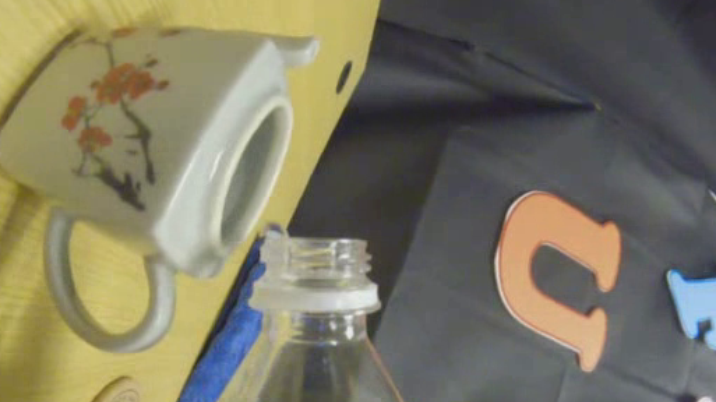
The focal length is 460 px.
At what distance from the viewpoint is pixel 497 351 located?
0.68 meters

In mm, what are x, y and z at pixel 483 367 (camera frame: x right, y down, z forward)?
(209, 293, 654)

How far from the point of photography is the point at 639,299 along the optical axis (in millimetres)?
825

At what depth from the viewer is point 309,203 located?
0.73 metres

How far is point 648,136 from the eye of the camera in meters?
1.02

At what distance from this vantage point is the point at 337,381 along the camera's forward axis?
0.10 metres

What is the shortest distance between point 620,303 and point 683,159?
58.2 centimetres

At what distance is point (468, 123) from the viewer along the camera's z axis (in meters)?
0.91

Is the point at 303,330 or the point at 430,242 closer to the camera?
the point at 303,330

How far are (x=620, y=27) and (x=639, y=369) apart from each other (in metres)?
0.79

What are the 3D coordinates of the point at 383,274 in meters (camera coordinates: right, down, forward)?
(0.040, 0.128, 0.690)

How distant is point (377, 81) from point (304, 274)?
0.87 m

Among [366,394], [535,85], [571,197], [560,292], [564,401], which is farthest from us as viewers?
[535,85]

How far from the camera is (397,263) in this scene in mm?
706

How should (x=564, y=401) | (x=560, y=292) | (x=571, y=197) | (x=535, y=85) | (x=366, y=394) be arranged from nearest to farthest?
(x=366, y=394), (x=564, y=401), (x=560, y=292), (x=571, y=197), (x=535, y=85)

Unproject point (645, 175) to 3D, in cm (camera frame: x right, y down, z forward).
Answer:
(75.3, -12.8, 101.6)

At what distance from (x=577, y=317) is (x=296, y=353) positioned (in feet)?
2.63

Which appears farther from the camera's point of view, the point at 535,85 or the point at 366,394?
the point at 535,85

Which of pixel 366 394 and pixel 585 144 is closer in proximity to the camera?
pixel 366 394

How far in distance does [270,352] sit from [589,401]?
809 mm

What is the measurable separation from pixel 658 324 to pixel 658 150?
55.1cm

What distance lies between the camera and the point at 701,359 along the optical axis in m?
0.81

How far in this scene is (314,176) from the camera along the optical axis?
75.7cm
